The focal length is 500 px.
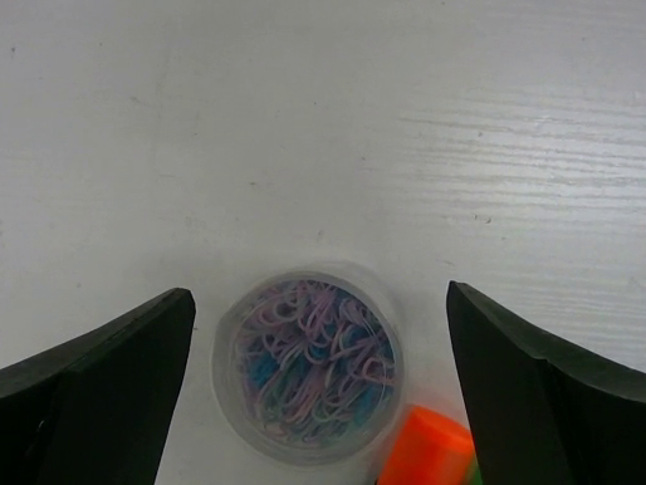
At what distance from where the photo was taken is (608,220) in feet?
0.584

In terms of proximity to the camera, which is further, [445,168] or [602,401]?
[445,168]

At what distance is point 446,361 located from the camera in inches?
7.37

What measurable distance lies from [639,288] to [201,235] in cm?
16.8

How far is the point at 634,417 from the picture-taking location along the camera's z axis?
56 millimetres

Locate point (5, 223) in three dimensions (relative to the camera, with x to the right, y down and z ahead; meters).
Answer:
(-0.139, -0.009, 0.219)

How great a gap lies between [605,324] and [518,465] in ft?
0.356

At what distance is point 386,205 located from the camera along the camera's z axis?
192 mm

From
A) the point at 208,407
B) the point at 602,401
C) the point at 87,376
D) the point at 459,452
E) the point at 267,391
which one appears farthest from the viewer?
the point at 208,407

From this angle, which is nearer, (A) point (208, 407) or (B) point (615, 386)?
(B) point (615, 386)

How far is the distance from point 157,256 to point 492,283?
13.4cm

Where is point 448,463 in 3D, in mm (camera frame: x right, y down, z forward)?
(44, 77, 172)

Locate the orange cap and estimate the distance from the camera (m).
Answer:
(429,461), 0.173 m

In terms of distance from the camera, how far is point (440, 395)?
0.187 m

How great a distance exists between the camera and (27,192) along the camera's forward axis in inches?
8.56

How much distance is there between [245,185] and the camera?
201 millimetres

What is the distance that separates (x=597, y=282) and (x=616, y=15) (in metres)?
0.099

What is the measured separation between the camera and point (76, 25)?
215mm
